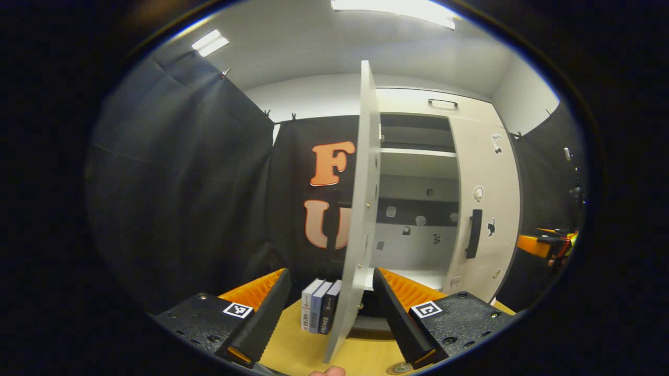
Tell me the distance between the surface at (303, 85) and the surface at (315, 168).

Around 1686 millimeters, point to point.

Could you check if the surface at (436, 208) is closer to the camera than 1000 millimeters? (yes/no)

Yes.

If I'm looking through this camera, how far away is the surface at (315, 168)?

Approximately 1043 millimeters.

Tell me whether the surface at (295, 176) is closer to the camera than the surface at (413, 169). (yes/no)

No.

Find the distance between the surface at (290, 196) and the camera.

That's 1033 millimeters.

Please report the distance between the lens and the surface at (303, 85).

1821 millimeters.

